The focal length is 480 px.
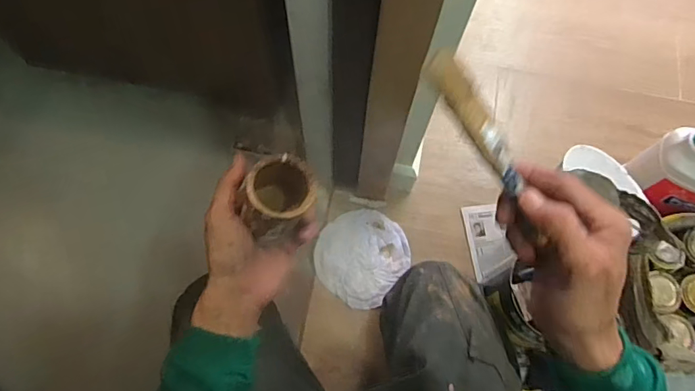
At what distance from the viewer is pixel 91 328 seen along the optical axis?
0.939 m

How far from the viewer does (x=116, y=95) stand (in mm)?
1059

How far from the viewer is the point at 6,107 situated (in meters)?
1.053

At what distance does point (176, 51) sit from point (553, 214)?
0.762 meters

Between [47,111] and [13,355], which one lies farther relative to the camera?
[47,111]

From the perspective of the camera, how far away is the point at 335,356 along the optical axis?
90.5cm

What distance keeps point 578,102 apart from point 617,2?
0.295 metres

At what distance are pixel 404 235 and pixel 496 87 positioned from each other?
1.380ft

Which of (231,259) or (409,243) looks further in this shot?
(409,243)

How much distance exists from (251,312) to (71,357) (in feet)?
2.234

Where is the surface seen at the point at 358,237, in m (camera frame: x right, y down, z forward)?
(0.022, 0.083, 0.962)

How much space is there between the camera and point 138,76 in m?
0.994

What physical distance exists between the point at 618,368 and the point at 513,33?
998 mm

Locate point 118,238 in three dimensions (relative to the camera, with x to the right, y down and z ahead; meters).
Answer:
(-0.470, 0.088, 0.991)

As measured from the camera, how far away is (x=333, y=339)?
0.913 meters

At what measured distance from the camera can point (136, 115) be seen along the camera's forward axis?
104.6cm

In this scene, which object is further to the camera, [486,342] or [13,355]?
[13,355]

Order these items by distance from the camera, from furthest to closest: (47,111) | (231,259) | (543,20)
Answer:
(543,20) > (47,111) > (231,259)

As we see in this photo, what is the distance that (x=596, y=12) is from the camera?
3.879 ft

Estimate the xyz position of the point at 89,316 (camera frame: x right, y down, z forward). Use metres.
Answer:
(-0.505, 0.236, 0.946)

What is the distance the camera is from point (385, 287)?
92.1 cm

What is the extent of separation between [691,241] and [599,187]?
361 millimetres

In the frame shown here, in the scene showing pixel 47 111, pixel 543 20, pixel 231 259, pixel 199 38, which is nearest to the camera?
pixel 231 259
